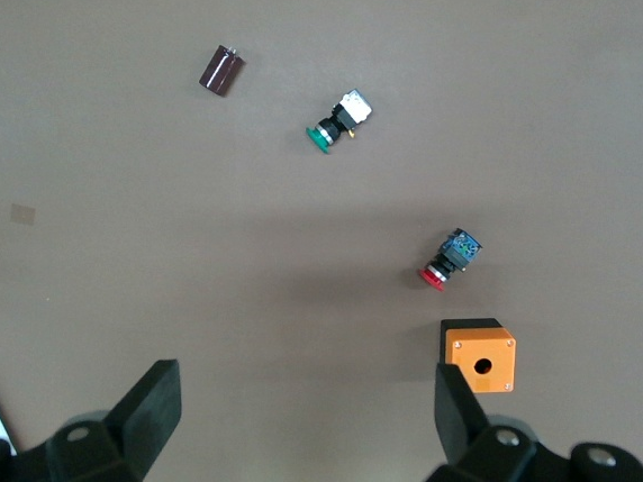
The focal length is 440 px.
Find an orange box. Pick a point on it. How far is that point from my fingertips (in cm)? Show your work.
Where the fingertips would meet: at (311, 372), depth: about 16.4 cm
Orange box: at (480, 346), depth: about 52.4 cm
Ahead = object depth - fingertip depth = 52.4 - 16.4 = 36.0 cm
Right of the fingertips: about 18.1 cm
Down from the fingertips: about 10.1 cm
Distance = sqrt(ahead^2 + right^2 + down^2) = sqrt(36.0^2 + 18.1^2 + 10.1^2) = 41.5 cm
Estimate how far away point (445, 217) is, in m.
0.56
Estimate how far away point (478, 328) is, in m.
0.56
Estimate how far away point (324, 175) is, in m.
0.55
